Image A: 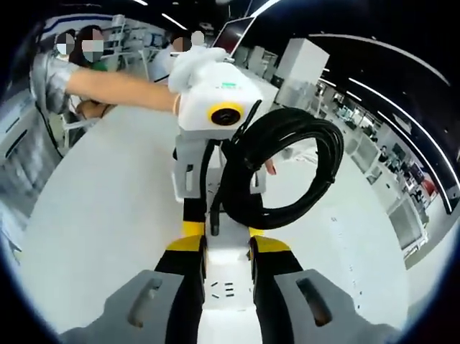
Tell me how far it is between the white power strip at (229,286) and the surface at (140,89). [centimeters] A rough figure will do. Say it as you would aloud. twenty-nine centimetres
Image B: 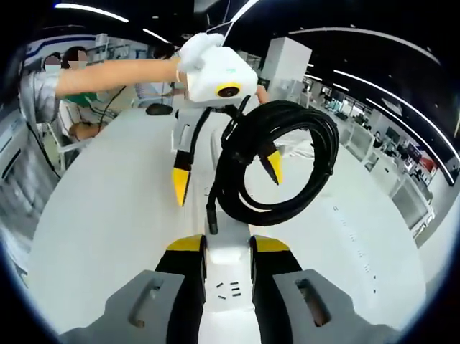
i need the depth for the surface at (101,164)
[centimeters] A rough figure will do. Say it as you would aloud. twenty-three centimetres
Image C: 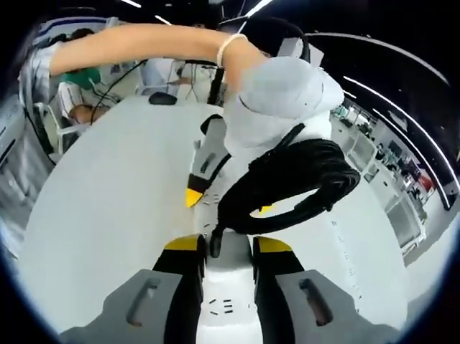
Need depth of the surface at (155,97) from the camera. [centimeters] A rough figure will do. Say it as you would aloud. forty-two centimetres
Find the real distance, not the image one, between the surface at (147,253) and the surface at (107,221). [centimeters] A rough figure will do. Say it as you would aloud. seven centimetres
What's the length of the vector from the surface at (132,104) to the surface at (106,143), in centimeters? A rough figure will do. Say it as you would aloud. twenty-two centimetres
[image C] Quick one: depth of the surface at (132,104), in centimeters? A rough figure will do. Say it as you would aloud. thirty-nine centimetres
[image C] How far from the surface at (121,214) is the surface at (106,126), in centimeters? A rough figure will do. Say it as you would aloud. twenty-six centimetres
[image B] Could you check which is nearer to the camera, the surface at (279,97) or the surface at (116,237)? the surface at (116,237)
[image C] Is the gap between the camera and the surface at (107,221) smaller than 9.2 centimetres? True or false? false
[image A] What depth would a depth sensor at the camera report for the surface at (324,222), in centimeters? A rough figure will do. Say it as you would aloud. twenty-eight centimetres
